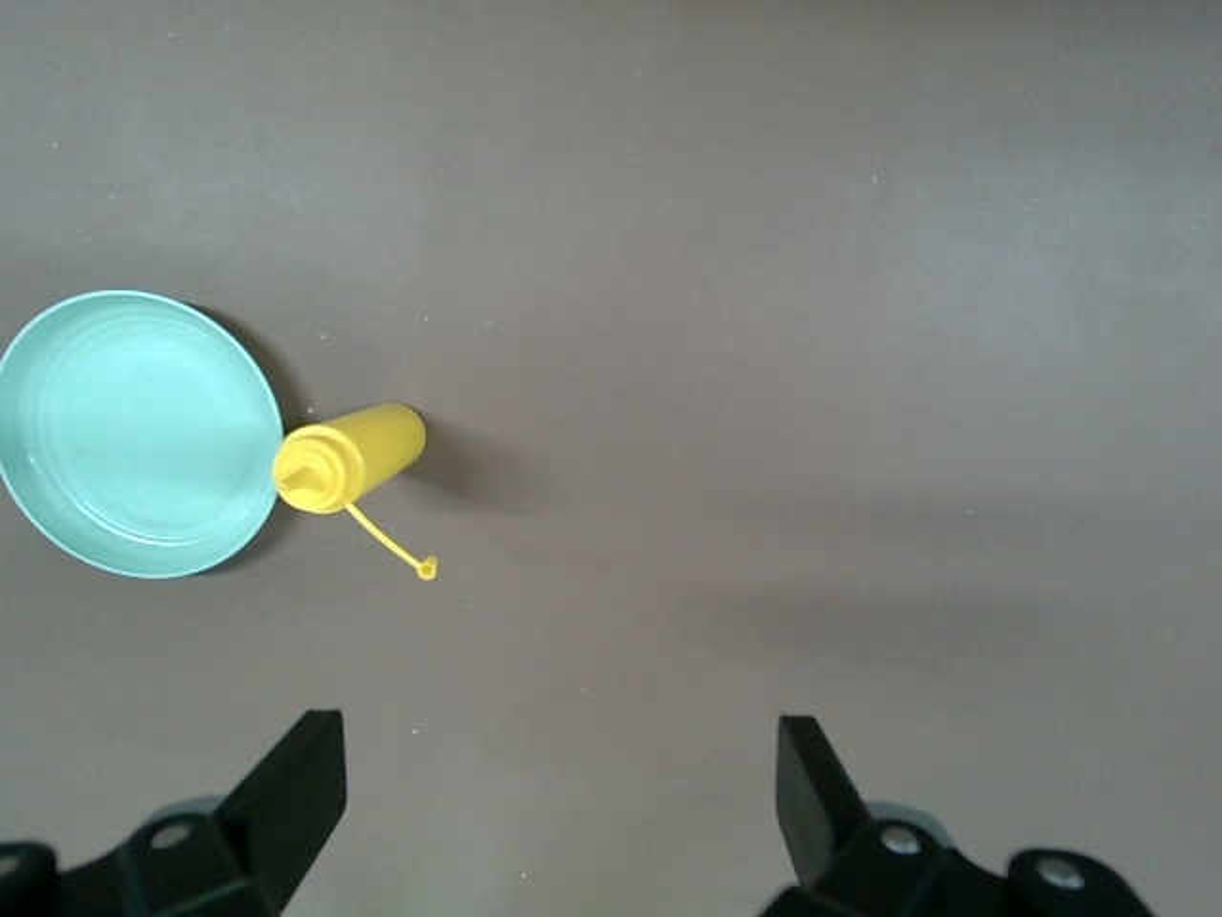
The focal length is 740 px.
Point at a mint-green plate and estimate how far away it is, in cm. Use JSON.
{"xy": [142, 430], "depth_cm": 51.9}
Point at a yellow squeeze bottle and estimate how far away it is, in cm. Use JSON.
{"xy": [329, 463], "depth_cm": 37.9}
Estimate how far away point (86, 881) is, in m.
0.103
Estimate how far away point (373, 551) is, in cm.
54.1
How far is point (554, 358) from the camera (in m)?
0.514
